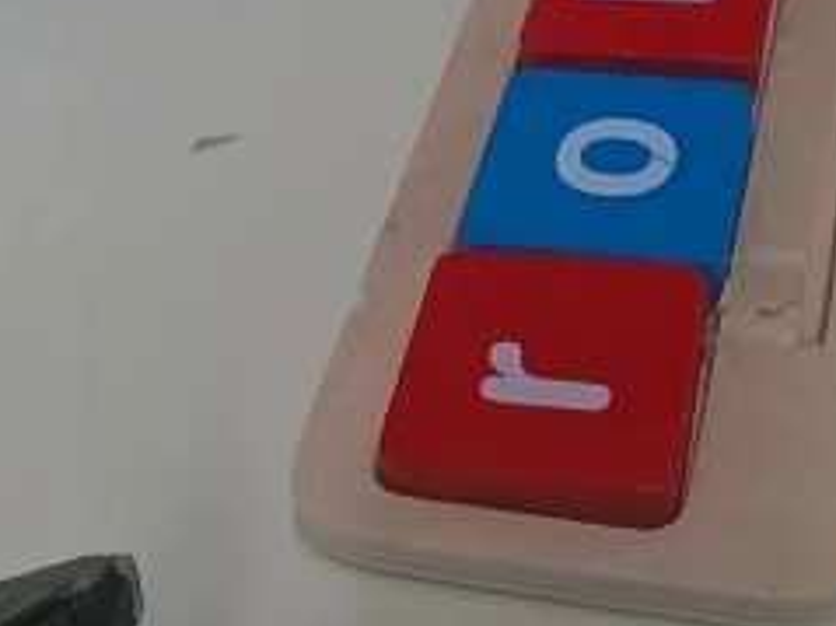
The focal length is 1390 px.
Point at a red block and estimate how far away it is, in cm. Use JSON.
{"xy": [547, 389], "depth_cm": 14.0}
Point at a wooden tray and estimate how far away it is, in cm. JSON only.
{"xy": [764, 547], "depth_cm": 13.3}
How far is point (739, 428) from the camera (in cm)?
14.1
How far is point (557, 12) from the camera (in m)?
0.176
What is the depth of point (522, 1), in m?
0.188
